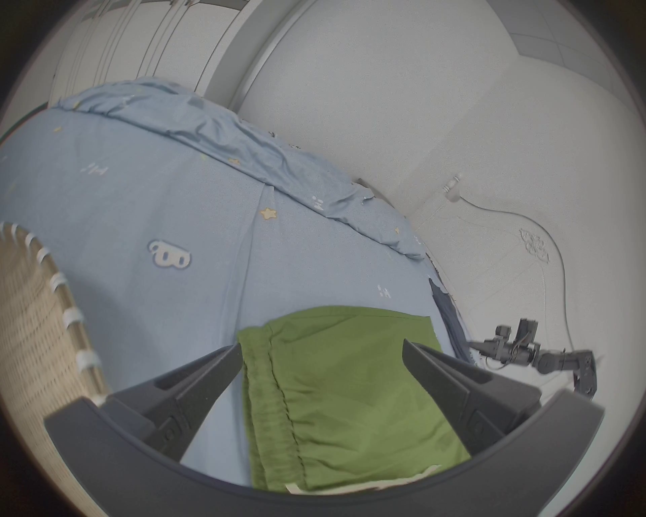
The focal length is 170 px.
Measured point to point, the surface at <303, 248> and the surface at <374, 122> are 1.429 metres apart.
From the viewpoint of this photo, the surface at <374, 122> is 1.144 metres away.
As the crow flies, the surface at <188, 196> to the surface at <256, 156> is 0.227 metres.
By my estimate, the surface at <385, 243> is 0.630 metres from the camera.
In this image, the depth of the surface at <303, 248> is roughly 0.314 metres.
Seen from the camera, the surface at <373, 195> lies at a depth of 0.733 metres.
Between the surface at <373, 195> and the surface at <385, 243>, the distance is 0.247 metres.
